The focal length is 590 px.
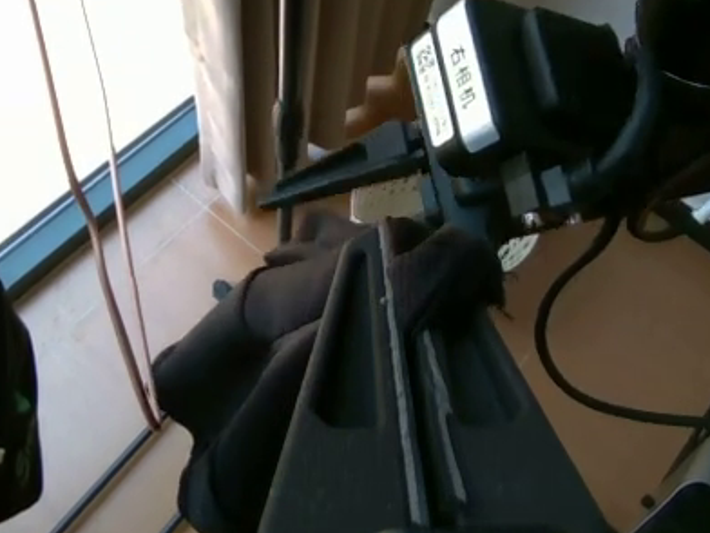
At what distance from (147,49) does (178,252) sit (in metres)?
0.474

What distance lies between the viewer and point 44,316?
1.266 meters

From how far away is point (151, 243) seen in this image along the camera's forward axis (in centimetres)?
136.9

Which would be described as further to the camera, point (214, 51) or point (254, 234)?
point (254, 234)

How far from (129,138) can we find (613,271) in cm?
124.1

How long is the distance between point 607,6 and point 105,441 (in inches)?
55.64

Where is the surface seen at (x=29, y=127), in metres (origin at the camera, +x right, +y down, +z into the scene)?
(-0.729, -0.311, 1.315)

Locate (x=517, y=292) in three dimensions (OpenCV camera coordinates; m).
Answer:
(0.389, 0.063, 1.425)

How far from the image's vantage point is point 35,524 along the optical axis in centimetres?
108.9

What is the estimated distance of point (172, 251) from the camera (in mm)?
1367

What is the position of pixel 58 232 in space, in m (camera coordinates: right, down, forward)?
(-0.664, -0.075, 1.313)

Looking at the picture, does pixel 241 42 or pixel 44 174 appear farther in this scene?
pixel 44 174

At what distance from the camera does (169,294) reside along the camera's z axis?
132.1 centimetres

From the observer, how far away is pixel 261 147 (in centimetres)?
124.4

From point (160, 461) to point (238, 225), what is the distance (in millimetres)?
555

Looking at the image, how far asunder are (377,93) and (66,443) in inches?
44.14

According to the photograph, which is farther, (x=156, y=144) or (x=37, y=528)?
(x=156, y=144)

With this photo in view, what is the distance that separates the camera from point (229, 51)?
37.34 inches

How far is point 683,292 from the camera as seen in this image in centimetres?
146.3

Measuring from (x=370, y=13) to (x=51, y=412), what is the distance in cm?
104.2

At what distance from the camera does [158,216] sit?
4.595 ft
